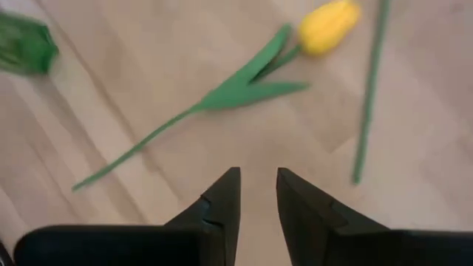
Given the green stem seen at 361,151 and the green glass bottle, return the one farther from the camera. The green glass bottle
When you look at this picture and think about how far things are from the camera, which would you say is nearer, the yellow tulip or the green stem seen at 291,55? The yellow tulip
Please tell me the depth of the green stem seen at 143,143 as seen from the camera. 251 millimeters
